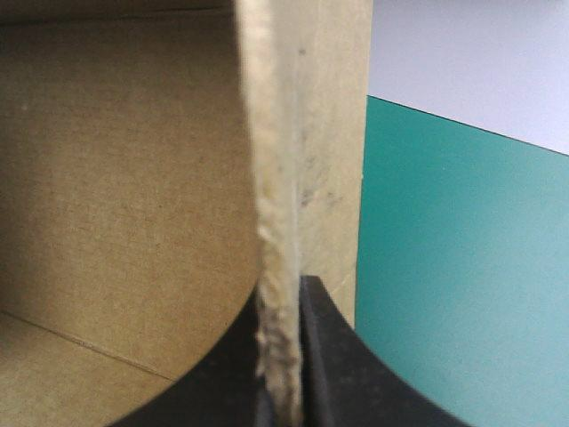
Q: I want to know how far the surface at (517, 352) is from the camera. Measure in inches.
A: The surface at (517, 352) sits about 15.2 in away.
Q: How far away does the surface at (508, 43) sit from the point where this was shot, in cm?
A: About 58.2 cm from the camera.
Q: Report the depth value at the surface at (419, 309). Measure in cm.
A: Close to 43.4 cm.
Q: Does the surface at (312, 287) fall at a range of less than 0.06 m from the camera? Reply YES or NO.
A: NO
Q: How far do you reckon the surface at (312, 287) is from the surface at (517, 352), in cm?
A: Approximately 35.9 cm.
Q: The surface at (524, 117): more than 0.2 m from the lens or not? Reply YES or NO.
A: YES
